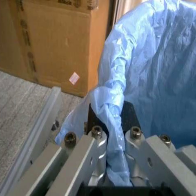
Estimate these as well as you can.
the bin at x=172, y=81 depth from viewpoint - 19 cm
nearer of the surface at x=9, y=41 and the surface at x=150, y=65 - the surface at x=150, y=65
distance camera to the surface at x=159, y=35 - 15 cm
